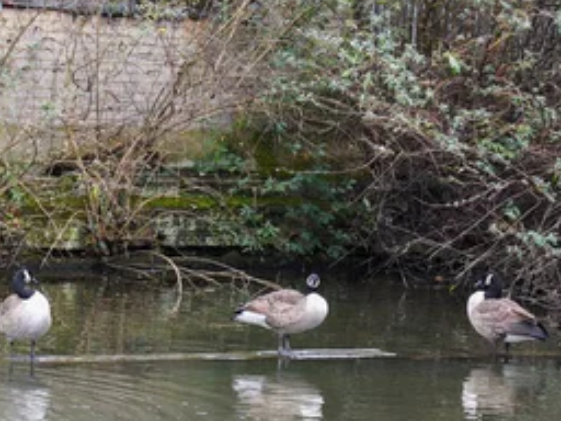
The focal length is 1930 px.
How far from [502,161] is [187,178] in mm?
5055

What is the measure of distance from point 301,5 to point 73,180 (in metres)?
3.36

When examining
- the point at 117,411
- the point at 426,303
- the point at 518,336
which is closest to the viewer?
the point at 117,411

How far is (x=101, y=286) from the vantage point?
21.5 metres

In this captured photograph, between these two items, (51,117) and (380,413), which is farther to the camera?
(51,117)

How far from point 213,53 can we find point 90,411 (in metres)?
10.2

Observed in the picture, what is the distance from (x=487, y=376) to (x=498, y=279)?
11.7ft

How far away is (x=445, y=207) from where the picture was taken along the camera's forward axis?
2153 cm

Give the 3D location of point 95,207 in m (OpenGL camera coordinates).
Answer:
(-2.14, 0.04, -22.24)

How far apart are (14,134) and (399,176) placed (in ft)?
15.0

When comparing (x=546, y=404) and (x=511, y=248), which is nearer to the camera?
(x=546, y=404)

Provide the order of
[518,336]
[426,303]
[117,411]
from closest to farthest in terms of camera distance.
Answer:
[117,411], [518,336], [426,303]

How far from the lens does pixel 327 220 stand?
23606 mm

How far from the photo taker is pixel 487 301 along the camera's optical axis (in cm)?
1719

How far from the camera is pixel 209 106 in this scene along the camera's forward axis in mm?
22661

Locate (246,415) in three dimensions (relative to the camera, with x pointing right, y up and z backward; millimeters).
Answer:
(-235, -1421, -13373)

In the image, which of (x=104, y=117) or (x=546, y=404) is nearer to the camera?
(x=546, y=404)

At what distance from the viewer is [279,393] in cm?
1448

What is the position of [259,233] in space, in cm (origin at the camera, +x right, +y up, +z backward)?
(-25, -28, -2327)

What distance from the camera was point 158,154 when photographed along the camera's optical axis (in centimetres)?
2336

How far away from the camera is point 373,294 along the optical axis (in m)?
21.7

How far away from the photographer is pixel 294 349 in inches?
671

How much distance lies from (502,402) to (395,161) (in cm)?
714
